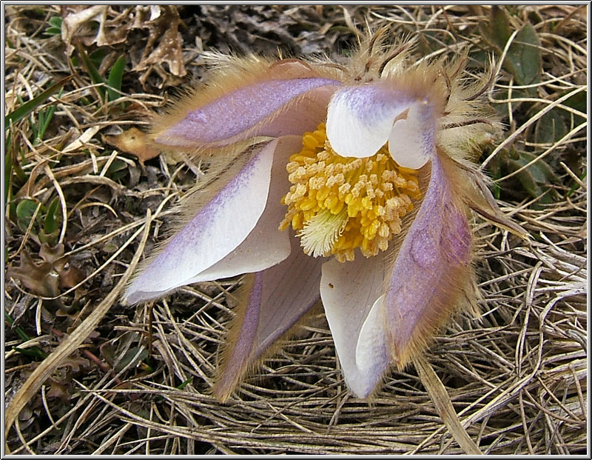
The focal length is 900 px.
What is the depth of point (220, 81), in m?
0.122
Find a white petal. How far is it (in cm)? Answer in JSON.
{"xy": [242, 112], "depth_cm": 11.9}
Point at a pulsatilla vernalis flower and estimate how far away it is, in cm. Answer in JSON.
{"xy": [330, 202], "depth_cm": 12.0}
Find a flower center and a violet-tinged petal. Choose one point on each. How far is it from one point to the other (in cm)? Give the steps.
Flower center: at (346, 198), depth ≈ 11.9 cm
Violet-tinged petal: at (428, 268), depth ≈ 11.4 cm
Offset in the image plane ≈ 1.4 cm
Depth offset = 11.9 - 11.4 = 0.5 cm
Distance = sqrt(offset in the image plane^2 + depth offset^2) = sqrt(1.4^2 + 0.5^2) = 1.5 cm
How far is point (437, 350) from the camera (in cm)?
13.9
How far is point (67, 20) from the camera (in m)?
0.168
